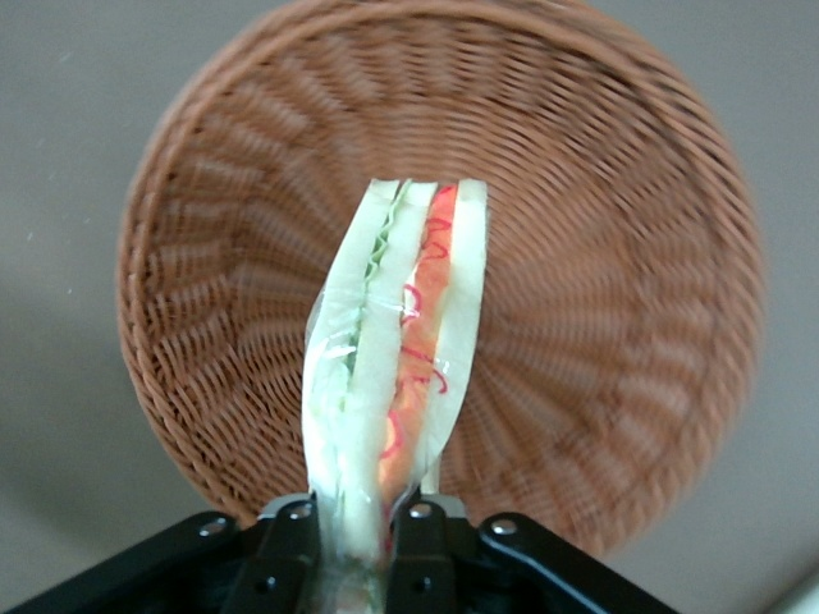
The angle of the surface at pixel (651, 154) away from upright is 28 deg.
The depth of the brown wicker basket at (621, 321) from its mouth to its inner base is 0.04 m.
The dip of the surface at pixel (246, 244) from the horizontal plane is 12 deg.
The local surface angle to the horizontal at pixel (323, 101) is 58 deg.
